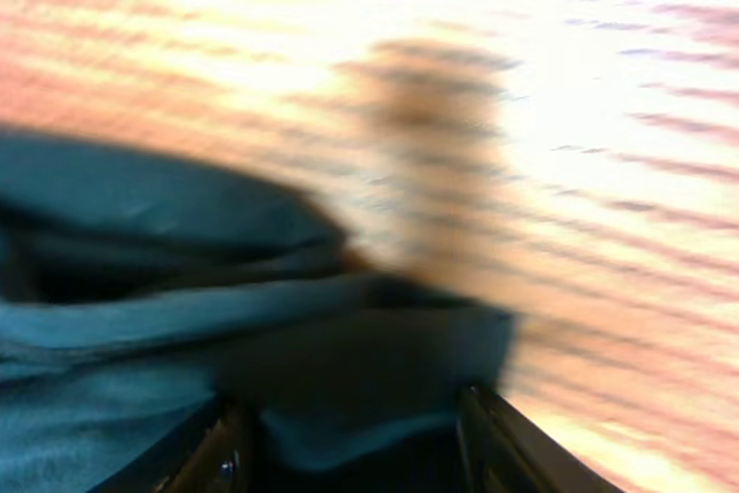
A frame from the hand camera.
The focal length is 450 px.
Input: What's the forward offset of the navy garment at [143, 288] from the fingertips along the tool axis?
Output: 3.1cm
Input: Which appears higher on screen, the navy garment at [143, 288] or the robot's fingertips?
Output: The navy garment at [143, 288]
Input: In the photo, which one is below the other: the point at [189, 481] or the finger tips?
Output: The point at [189, 481]
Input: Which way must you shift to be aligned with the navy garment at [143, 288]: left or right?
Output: Left
